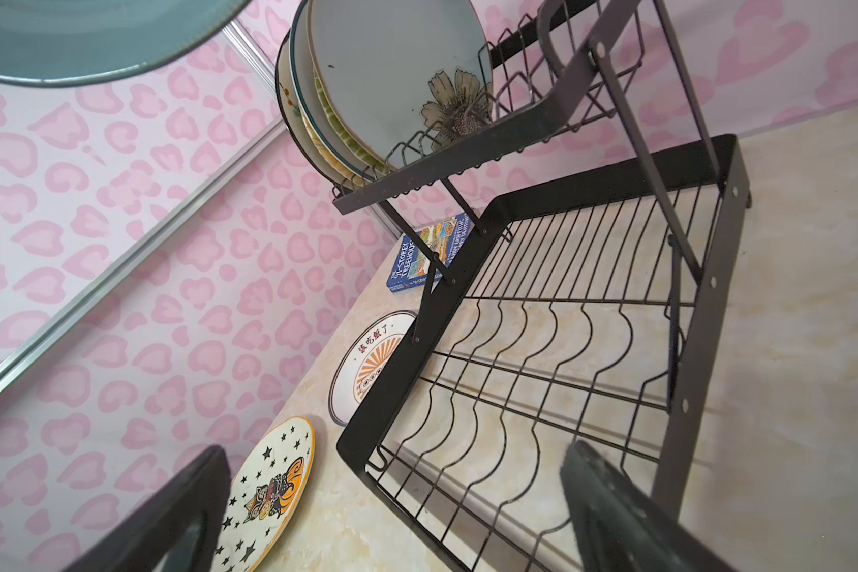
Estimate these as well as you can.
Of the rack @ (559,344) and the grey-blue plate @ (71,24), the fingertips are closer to the grey-blue plate.
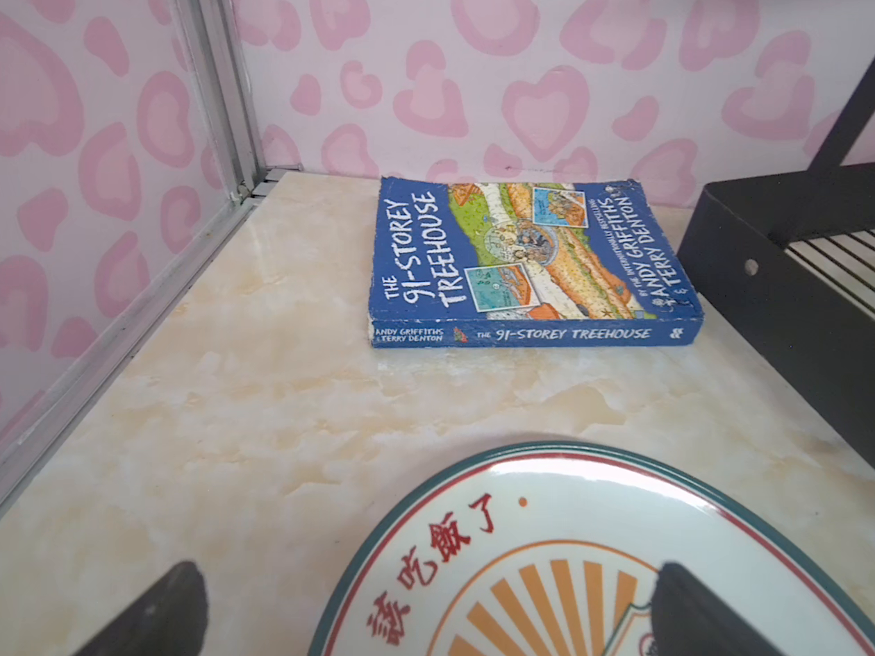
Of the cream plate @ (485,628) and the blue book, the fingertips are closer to the cream plate.
